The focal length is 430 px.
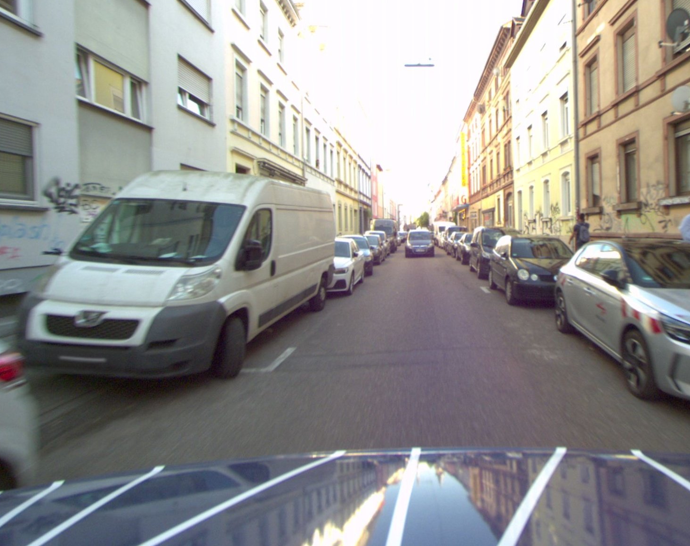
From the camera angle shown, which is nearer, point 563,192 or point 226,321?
point 226,321

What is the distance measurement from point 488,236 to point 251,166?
8502 mm

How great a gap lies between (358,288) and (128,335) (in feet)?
29.9

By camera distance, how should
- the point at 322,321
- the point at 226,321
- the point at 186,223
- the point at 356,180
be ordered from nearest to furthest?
the point at 226,321 → the point at 186,223 → the point at 322,321 → the point at 356,180

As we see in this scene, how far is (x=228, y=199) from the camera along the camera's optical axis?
566cm

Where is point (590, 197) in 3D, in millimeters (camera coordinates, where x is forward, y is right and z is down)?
(13869, 8760, -2655)

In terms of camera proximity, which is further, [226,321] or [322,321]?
[322,321]

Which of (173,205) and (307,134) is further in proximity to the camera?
(307,134)

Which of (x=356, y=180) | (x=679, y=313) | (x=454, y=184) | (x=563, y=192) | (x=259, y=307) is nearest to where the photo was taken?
(x=679, y=313)

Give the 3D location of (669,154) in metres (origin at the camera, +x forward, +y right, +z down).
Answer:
(8.93, 7.80, -2.82)

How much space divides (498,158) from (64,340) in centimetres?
3111

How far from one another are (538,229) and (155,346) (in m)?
20.0

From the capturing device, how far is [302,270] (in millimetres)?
7526

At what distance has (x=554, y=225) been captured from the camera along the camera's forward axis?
17824 mm

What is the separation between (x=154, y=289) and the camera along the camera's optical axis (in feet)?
15.6

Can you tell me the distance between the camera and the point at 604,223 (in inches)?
503

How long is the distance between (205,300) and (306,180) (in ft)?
59.4

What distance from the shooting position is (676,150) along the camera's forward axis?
889cm

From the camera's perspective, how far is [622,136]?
11.1 m

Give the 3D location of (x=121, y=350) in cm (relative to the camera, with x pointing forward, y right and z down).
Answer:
(446, -200, 69)

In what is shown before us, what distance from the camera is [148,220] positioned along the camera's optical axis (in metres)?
6.42

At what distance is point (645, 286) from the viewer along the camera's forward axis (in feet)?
15.2

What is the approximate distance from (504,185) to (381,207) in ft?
112
